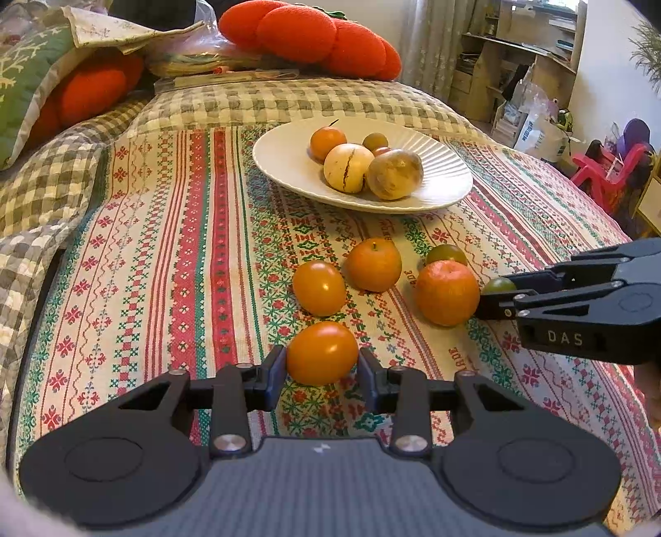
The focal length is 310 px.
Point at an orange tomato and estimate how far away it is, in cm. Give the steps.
Position in the image: (322, 351)
Endpoints: (314, 324), (329, 384)
Apparent span = √((329 - 314)² + (384 - 324)²) = 62 px
True span ≈ 3.1 cm
Distance from the camera = focal length · true span / apparent span = 310 · 3.1 / 62 = 15.5 cm
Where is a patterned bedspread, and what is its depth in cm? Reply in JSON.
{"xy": [173, 256], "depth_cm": 22.6}
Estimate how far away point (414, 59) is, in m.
1.693
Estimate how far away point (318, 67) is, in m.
0.449
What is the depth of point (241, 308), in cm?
19.6
